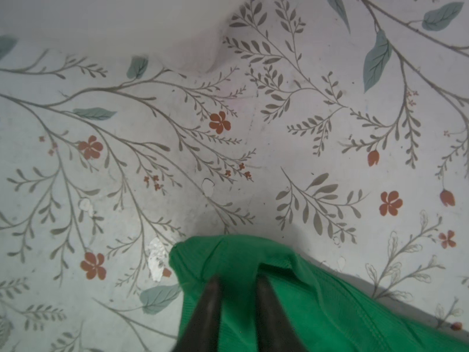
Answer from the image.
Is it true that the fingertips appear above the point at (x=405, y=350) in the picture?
Yes
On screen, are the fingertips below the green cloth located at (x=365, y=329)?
No
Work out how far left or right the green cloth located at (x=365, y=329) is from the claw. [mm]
Right: 82mm
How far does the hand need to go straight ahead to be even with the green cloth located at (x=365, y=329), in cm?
1.1cm
